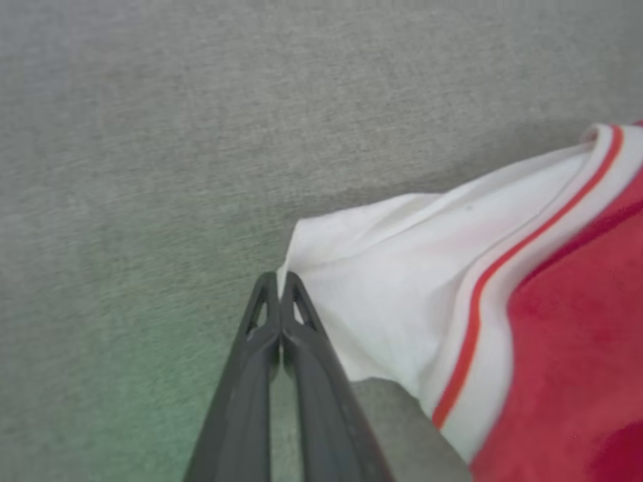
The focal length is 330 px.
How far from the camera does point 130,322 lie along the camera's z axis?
0.114m

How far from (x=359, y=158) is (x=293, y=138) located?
0.029m

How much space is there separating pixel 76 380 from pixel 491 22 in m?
0.248

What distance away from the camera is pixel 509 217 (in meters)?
0.119

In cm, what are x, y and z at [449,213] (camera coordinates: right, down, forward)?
(4.4, -0.9, 11.9)

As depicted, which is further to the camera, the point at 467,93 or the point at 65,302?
the point at 467,93

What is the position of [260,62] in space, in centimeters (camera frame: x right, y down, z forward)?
(-2.7, -8.0, 14.1)

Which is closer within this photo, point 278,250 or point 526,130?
point 278,250

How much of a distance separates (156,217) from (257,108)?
62mm

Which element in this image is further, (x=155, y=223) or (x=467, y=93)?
(x=467, y=93)

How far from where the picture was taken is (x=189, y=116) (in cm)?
13.0

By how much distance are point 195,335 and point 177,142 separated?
77 mm

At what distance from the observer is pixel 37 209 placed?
0.369 ft

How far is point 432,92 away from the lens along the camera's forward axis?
15.5 centimetres

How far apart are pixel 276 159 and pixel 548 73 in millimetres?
147

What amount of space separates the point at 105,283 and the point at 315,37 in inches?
5.50

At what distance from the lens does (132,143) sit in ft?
0.406

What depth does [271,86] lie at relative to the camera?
5.50 inches

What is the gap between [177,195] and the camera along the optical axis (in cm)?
12.4

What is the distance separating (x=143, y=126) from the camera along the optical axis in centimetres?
12.6

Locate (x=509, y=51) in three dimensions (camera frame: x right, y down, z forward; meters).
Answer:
(0.094, -0.095, 0.170)
